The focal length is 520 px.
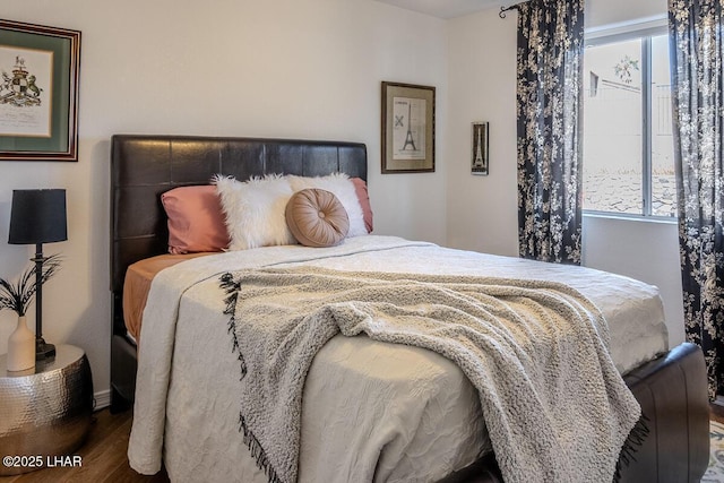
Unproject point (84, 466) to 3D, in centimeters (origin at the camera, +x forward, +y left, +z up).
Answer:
(229, 123, -100)

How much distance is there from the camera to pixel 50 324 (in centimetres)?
268

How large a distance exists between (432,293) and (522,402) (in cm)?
47

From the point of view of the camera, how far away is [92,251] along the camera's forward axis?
2.78 meters

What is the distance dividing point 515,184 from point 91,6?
304 centimetres

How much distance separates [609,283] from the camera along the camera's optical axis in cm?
207

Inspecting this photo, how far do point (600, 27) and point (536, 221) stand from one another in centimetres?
135

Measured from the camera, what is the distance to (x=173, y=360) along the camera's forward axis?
2.04 meters

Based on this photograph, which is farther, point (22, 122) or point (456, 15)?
point (456, 15)

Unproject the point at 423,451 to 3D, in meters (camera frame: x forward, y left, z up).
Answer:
(1.17, -0.14, -0.47)

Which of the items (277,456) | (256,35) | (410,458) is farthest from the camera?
(256,35)

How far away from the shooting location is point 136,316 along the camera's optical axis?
8.12ft

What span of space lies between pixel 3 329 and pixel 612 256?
11.8 feet

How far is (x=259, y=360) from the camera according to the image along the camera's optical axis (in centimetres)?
155

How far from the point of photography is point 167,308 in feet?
6.84

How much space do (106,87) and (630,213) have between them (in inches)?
129

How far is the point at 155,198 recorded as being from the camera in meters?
2.81

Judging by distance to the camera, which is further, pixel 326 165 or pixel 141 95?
pixel 326 165

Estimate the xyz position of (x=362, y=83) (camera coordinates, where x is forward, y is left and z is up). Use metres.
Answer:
(3.89, 0.00, 1.19)

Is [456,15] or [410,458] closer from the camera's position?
[410,458]

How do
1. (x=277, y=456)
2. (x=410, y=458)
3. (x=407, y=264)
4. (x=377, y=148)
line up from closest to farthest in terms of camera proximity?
(x=410, y=458) < (x=277, y=456) < (x=407, y=264) < (x=377, y=148)

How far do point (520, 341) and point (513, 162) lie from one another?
2.85m

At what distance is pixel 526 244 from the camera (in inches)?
152
